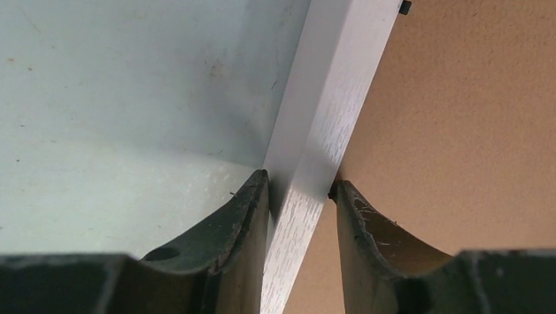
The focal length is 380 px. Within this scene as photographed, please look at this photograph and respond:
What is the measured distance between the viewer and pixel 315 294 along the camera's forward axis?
0.639ft

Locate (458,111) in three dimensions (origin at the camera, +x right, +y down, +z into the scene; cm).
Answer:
(7.6, -1.9, 15.3)

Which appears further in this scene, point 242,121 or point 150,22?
point 242,121

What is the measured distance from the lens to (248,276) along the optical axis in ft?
0.246

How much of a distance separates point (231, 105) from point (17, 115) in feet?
0.212

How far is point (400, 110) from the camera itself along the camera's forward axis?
0.146 m

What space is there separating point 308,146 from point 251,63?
3.6 cm

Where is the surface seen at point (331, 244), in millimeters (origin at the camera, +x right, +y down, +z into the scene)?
(25, 41, 177)

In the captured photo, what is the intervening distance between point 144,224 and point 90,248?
21mm

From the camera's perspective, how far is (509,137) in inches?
6.67

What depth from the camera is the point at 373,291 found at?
0.063 m

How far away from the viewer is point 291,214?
141 mm

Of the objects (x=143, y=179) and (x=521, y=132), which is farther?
(x=521, y=132)

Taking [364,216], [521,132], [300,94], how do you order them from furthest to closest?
[521,132]
[300,94]
[364,216]

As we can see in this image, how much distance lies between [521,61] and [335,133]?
0.090 meters

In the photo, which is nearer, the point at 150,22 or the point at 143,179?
the point at 150,22

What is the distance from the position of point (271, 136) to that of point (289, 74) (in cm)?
2.7

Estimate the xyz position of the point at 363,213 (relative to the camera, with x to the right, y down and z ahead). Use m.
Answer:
(0.023, 0.015, 0.102)

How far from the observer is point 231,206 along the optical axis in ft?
0.360

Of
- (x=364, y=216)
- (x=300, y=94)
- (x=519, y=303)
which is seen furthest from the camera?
(x=300, y=94)

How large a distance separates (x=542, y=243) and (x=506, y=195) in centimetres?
7.0

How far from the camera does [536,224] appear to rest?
214 millimetres

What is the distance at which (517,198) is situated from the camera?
0.195 meters
